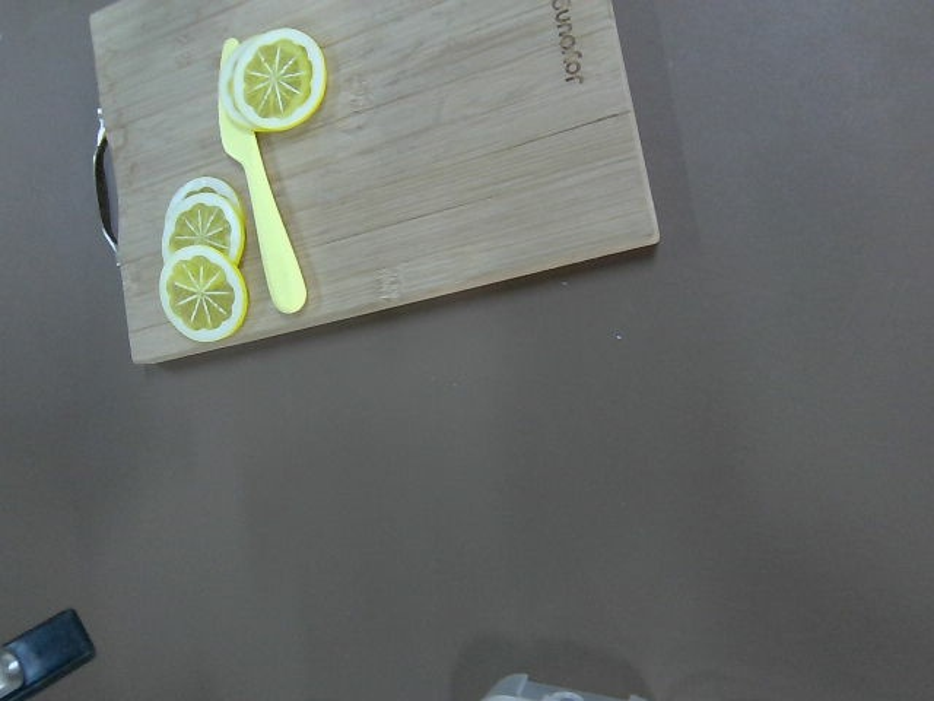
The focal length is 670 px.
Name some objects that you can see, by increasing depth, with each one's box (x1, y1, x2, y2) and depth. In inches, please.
1. wooden cutting board: [90, 0, 658, 362], 14.1 in
2. yellow plastic knife: [217, 38, 308, 314], 15.0 in
3. lemon slice: [231, 28, 327, 131], 15.2 in
4. lemon slice: [159, 245, 248, 342], 15.7 in
5. lemon slice: [217, 37, 260, 130], 15.8 in
6. lemon slice: [162, 193, 244, 264], 15.9 in
7. lemon slice: [168, 177, 244, 219], 16.0 in

